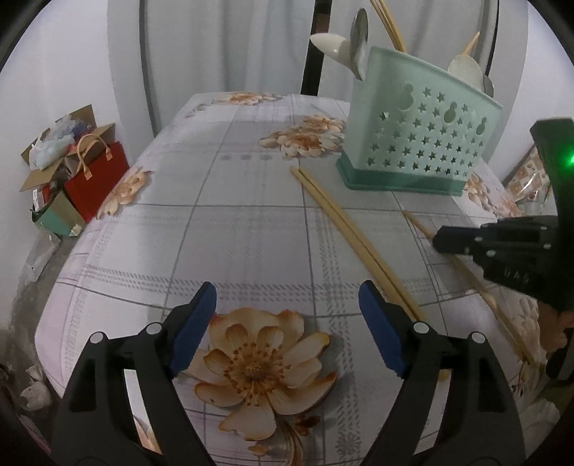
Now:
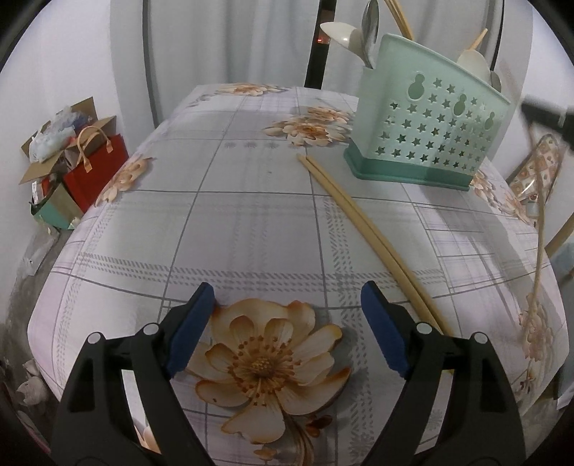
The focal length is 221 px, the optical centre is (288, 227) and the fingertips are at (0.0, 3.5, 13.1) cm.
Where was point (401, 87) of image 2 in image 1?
[391, 98]
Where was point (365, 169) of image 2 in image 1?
[356, 180]
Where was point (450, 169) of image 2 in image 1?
[441, 175]
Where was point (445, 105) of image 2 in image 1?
[435, 113]
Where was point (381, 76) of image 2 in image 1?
[370, 88]
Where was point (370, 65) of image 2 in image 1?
[360, 76]
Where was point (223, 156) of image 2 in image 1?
[219, 169]
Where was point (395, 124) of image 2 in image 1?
[385, 135]
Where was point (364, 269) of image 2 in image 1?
[352, 278]
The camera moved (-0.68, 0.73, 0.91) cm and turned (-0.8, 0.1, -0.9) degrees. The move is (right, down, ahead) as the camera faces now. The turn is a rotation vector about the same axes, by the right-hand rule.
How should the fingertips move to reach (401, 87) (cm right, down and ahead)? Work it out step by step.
Match in image 1: (391, 98)
Lens distortion: too large to triangulate
Depth by eye ≈ 13.6 cm
Right of the camera ≈ 9.3 cm
Down from the camera ≈ -11.5 cm
Offset = (right, down, depth) − fingertips = (9.3, -11.5, 13.6) − (0.0, 3.5, 13.1) = (9.3, -15.0, 0.5) cm
Would closing now pinch that exact spot? no
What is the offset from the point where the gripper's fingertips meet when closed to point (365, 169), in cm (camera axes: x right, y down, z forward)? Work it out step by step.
Match in image 1: (356, 180)
Lens distortion: small
Corrected for the turn = (356, 180) rotated by (0.8, -0.1, 0.9) degrees = (357, 178)
Parallax in y = 178 − 169 = 9 px, too small to triangulate
Depth by eye ≈ 20.4 cm
Right of the camera ≈ 7.6 cm
Down from the camera ≈ -5.8 cm
Offset = (right, down, depth) − fingertips = (7.6, -5.8, 20.4) − (0.0, 3.5, 13.1) = (7.6, -9.3, 7.3) cm
Would closing now pinch that exact spot? no
